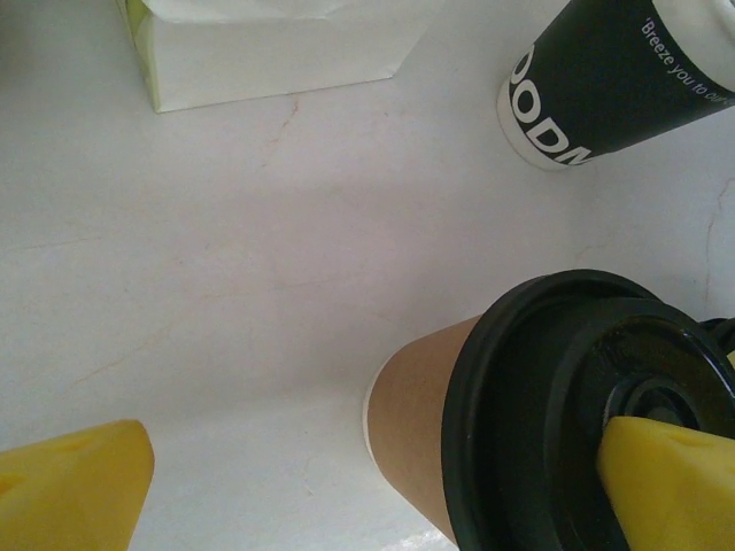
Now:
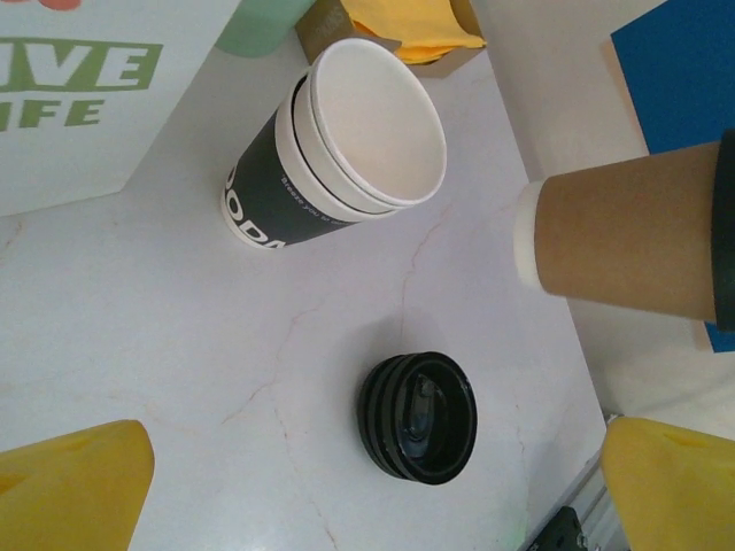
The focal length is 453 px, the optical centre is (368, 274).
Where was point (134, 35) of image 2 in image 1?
out of view
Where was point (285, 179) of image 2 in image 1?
[651, 25]
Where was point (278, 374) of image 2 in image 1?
hidden
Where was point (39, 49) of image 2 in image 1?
out of view
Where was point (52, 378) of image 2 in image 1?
[321, 283]
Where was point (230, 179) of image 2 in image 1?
[521, 68]
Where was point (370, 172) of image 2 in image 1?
out of view
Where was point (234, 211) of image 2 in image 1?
[525, 110]
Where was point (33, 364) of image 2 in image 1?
[304, 264]
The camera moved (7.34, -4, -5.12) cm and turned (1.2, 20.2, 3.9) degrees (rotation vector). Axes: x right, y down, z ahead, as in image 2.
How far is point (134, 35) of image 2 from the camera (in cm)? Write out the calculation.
Same point in image 1: out of view, so can't triangulate
Depth: about 13.7 cm
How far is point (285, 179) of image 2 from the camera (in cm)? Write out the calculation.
Same point in image 1: (651, 25)
Lens distortion: small
Corrected for the turn = (651, 25) rotated by (-1.2, -20.2, -3.9) degrees = (447, 57)
Parallax in x = 447 - 285 = 162 px
Pixels from centre = 447 - 368 = 79 px
Depth = (focal length * move right - pixels from centre * move ahead) / parallax = (453 * 7.34 - 79 * (-5.12)) / 162 = (3325.02 - (-404.48)) / 162 = 3729.5 / 162 = 23.0 cm
